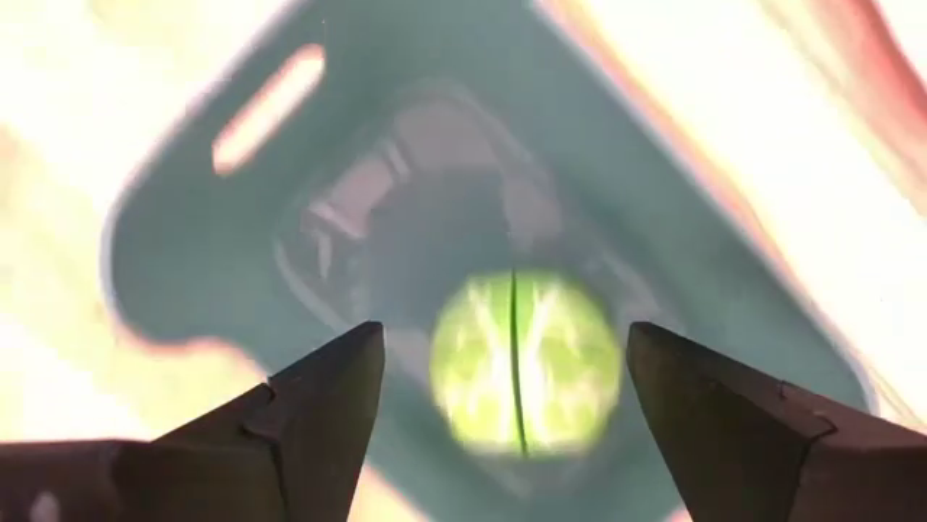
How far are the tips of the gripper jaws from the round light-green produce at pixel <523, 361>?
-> 0.6 centimetres
